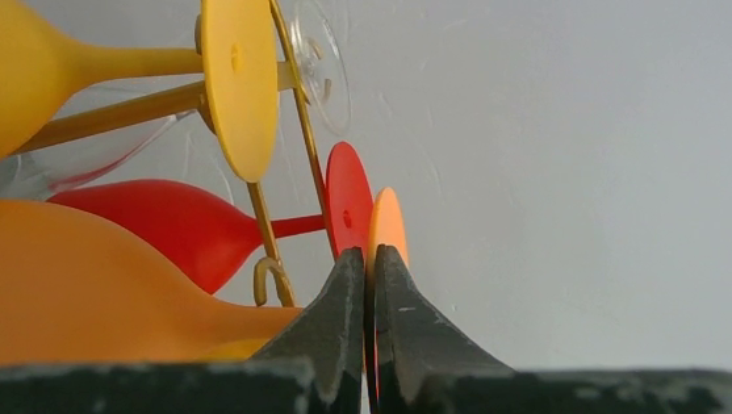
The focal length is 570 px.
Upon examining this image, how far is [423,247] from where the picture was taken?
588mm

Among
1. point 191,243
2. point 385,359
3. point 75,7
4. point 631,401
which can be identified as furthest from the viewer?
point 75,7

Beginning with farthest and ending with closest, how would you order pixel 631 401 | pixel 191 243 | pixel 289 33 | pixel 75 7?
pixel 75 7
pixel 191 243
pixel 289 33
pixel 631 401

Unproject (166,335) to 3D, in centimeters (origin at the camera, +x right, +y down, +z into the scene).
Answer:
(-5.4, 3.5, 15.7)

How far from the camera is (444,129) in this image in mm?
556

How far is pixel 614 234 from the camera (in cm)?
56.2

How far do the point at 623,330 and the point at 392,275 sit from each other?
1.801ft

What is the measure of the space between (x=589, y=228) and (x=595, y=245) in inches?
0.76

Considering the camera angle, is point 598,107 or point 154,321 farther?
point 598,107

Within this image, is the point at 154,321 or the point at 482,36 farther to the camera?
the point at 482,36

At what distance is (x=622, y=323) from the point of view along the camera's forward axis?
0.585 metres

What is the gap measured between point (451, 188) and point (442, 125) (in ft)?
0.211

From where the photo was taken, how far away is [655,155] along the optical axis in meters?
0.538

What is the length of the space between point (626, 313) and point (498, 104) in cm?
25.5

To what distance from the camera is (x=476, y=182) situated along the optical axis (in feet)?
1.854

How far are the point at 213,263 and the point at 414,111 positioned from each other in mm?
316

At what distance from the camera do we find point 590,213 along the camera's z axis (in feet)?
1.838

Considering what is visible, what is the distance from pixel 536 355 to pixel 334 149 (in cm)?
43.4

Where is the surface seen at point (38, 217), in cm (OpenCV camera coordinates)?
(-9.2, 0.3, 16.2)

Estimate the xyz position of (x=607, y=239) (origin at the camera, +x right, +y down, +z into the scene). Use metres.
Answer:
(0.244, 0.033, 0.565)

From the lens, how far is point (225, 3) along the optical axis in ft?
0.516

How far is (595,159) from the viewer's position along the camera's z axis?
546mm

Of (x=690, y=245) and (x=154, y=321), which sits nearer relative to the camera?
(x=154, y=321)
